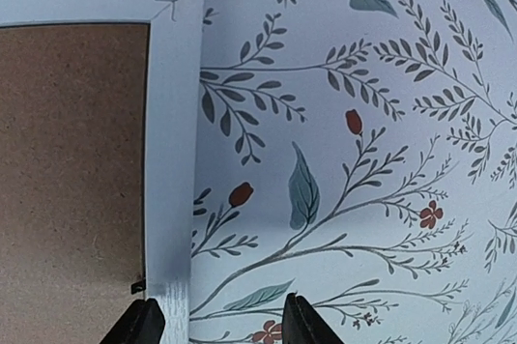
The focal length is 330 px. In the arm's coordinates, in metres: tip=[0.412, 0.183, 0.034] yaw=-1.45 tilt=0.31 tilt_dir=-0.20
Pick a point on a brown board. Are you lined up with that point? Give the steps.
Brown board: pixel (24, 117)
Where the gripper would land: (211, 271)
Offset right in the picture ≈ -0.060 m
Offset up in the picture ≈ 0.063 m
Picture right, in the arm's axes = (cos(yaw), sin(yaw)) = (cos(-1.45), sin(-1.45)) = (0.121, -0.993)
Picture up, in the arm's axes = (-sin(yaw), cos(yaw)) = (0.993, 0.121)
Move = offset right × picture right + offset up × picture up = -0.060 × (0.121, -0.993) + 0.063 × (0.993, 0.121) = (0.055, 0.067) m
New position = tip + move = (0.412, 0.183) + (0.055, 0.067) = (0.467, 0.250) m
Length of the move = √(0.055² + 0.067²) = 0.087 m
Lined up (within 0.02 m)? 0.087 ≥ 0.02, so no
